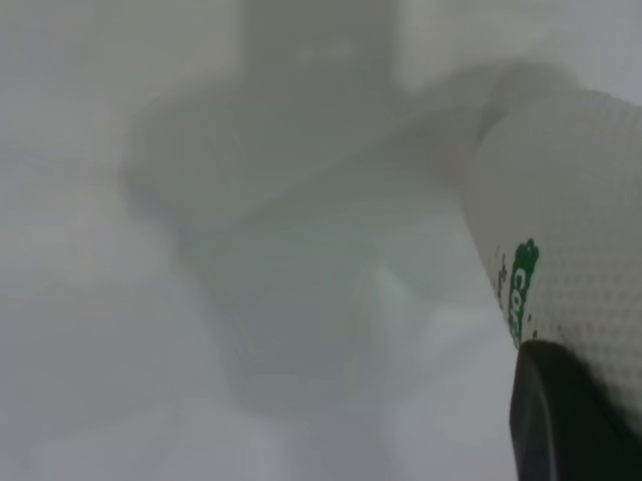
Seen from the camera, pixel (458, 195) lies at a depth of twenty-four centimetres.
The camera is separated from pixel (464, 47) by twenty-two centimetres.
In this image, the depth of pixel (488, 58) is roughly twenty-two centimetres.
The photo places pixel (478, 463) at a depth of twenty-nine centimetres.
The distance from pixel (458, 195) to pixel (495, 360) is eight centimetres.
